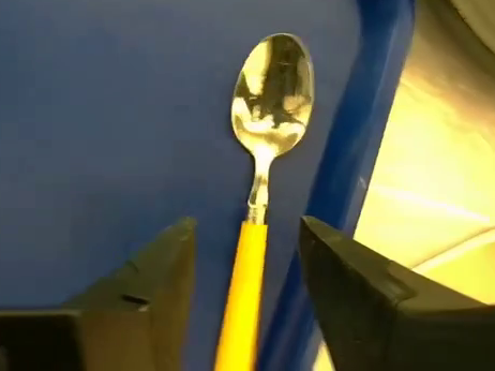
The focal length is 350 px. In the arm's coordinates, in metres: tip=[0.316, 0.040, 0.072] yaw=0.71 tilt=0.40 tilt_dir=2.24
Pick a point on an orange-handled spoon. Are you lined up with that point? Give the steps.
Orange-handled spoon: at (258, 168)
Where the gripper would land: (236, 214)
Error right in the image ≈ 0.012 m
Error up in the image ≈ 0.026 m
Image right, in the arm's axes = (cos(yaw), sin(yaw)) = (cos(0.71), sin(0.71)) = (0.758, 0.652)
Image up, in the arm's axes = (-sin(yaw), cos(yaw)) = (-0.652, 0.758)
Move = error right × image right + error up × image up = 0.012 × (0.758, 0.652) + 0.026 × (-0.652, 0.758) = (-0.008, 0.028) m
Goal = tip + move = (0.316, 0.040) + (-0.008, 0.028) = (0.308, 0.068) m
Length of the move = √((-0.008)² + 0.028²) = 0.029 m
Lined up (within 0.02 m)? 0.029 ≥ 0.02, so no
